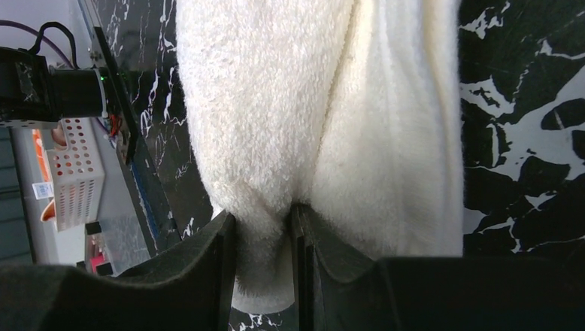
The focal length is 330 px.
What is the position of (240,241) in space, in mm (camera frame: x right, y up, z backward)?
(-22, -33, -138)

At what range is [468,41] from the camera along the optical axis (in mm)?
97

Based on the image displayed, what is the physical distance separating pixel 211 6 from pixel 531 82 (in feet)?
0.348

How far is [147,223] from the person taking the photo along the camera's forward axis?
1.314ft

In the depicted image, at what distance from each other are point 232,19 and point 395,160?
0.079 m

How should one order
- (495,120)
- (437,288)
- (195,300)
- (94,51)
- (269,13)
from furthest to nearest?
(94,51)
(269,13)
(495,120)
(195,300)
(437,288)

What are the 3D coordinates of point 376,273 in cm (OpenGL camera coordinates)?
(1.0, -1.3, -4.0)

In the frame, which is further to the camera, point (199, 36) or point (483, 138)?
point (199, 36)

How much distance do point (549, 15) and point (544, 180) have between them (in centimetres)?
4.1

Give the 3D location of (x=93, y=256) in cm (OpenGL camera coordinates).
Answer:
(-52.9, -24.1, -84.1)

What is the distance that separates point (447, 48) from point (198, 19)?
8.8cm

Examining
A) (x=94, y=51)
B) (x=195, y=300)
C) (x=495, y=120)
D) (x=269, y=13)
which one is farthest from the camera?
(x=94, y=51)

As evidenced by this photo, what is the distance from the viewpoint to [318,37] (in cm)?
12.0

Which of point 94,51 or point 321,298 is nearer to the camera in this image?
point 321,298

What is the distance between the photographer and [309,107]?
0.419 feet

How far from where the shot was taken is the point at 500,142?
0.308 feet

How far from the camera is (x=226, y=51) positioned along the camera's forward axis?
12.6 centimetres

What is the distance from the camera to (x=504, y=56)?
0.090m

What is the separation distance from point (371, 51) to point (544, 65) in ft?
0.165

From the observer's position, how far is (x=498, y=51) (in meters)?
0.091

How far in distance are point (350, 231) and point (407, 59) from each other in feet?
0.218

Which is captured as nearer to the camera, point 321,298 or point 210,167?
point 321,298

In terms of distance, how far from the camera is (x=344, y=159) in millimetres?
131
